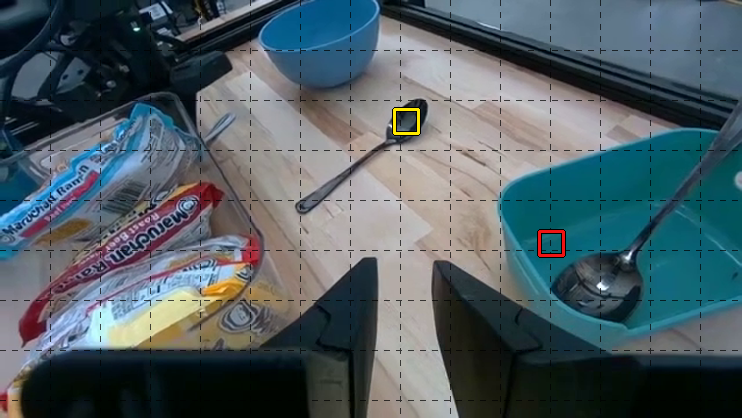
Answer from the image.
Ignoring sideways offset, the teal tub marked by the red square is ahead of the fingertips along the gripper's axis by 6.0 in.
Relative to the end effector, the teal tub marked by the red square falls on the right.
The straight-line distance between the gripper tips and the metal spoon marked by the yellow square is 11.5 in.
